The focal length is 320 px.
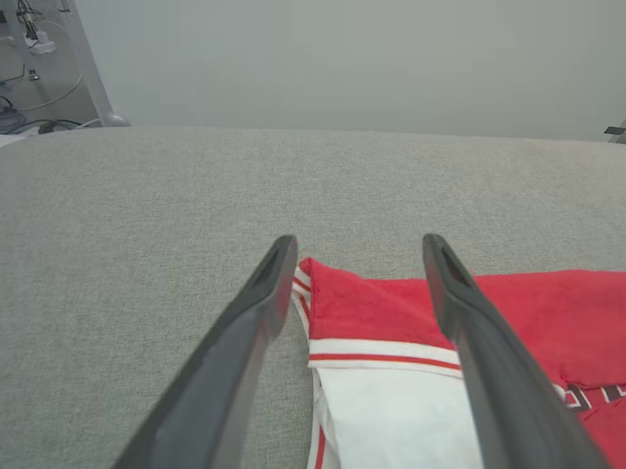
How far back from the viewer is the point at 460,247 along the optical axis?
0.281 metres

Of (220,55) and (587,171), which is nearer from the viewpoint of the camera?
(587,171)

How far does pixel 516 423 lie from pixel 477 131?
2.608 feet

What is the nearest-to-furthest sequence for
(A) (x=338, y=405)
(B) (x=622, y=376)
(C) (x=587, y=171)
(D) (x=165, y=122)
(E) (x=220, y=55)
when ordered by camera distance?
(A) (x=338, y=405) → (B) (x=622, y=376) → (C) (x=587, y=171) → (E) (x=220, y=55) → (D) (x=165, y=122)

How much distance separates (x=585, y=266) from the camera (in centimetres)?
27.5

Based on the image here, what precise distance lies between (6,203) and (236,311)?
353 mm

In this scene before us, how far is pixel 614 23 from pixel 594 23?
48mm

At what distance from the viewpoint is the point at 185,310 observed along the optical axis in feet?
0.770

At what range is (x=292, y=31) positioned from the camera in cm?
54.2

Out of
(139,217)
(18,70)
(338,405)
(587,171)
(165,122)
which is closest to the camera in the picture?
(338,405)

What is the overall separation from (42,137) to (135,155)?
0.488 ft

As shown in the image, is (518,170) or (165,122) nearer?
(518,170)

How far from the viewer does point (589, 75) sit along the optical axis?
61.2 centimetres

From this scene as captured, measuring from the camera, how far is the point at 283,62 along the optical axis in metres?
0.581

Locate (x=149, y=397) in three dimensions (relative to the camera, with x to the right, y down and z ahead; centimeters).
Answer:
(-9.7, 9.7, 20.0)

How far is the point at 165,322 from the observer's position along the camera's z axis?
229 millimetres

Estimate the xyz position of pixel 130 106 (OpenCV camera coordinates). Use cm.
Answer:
(-35.0, -24.7, 63.2)

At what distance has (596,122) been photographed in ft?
2.304

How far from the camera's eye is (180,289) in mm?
246

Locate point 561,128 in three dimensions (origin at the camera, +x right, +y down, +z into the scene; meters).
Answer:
(0.617, -0.264, 0.711)

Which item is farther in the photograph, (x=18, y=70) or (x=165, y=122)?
(x=18, y=70)

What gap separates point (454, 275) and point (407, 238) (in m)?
0.207

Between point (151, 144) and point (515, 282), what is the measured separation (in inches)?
15.93
